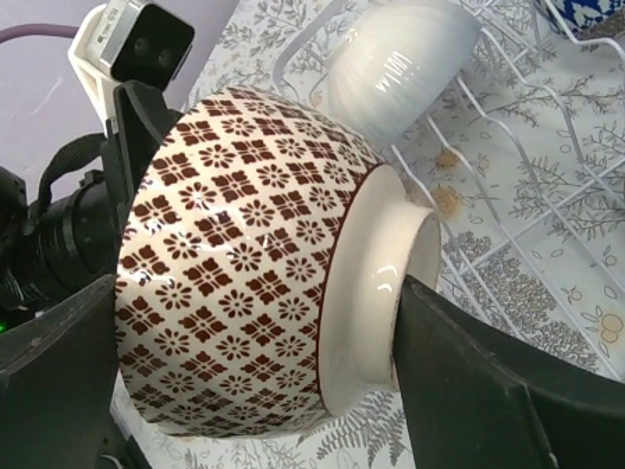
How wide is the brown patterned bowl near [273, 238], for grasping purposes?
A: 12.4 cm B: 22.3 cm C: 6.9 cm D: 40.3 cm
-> C
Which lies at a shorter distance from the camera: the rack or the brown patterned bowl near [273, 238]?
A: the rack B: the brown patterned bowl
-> B
